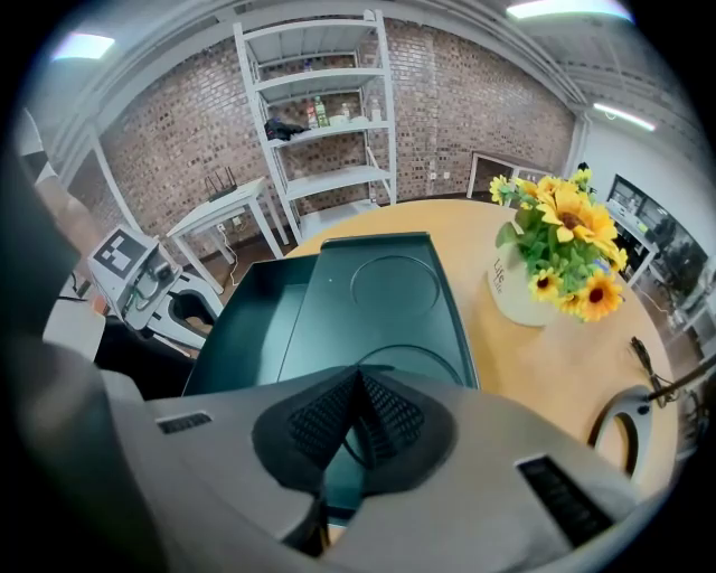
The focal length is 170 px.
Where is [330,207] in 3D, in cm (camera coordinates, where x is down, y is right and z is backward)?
(-95.4, -35.2, -197.4)

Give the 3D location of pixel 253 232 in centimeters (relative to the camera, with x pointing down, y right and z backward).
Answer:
(-65.6, -133.0, -187.3)

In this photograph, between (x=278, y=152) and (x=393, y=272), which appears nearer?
(x=393, y=272)

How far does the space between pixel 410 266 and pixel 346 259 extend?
67 mm

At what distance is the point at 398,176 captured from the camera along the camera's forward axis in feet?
6.324

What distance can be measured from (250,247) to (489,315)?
2.376m

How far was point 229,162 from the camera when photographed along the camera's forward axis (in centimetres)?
131.2

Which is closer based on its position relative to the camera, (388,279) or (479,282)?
(388,279)

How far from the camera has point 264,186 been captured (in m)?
1.347

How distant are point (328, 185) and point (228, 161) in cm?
128.1

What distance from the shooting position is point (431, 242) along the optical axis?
0.173 m

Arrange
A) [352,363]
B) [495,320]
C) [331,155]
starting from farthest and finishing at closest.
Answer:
1. [331,155]
2. [495,320]
3. [352,363]

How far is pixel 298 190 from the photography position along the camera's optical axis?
4.044 feet

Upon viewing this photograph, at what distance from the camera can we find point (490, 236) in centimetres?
29.5

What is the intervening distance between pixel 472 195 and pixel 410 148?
4.578ft

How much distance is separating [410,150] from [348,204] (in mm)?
1040

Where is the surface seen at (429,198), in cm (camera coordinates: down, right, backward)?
(-126.3, 103.6, -222.6)

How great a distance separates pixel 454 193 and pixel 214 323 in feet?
9.965

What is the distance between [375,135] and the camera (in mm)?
1528

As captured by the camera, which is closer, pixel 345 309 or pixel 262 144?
pixel 345 309

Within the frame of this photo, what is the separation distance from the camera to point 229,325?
175 mm

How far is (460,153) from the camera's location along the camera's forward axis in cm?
180.5

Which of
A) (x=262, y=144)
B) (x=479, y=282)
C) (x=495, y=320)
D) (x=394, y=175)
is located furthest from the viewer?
(x=394, y=175)
